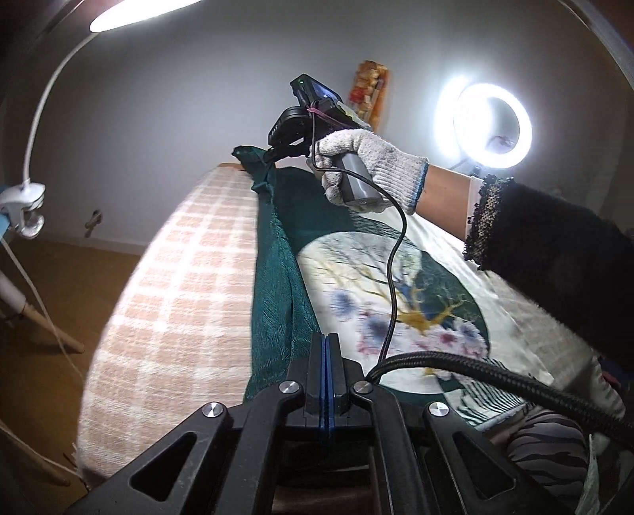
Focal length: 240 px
Seen from the camera, of point (126, 345) and point (336, 208) the further one is point (336, 208).
Seen from the camera, of point (151, 249) and point (239, 79) the further one is point (239, 79).
Seen from the camera, of point (348, 373) and point (341, 315) the further one is point (341, 315).
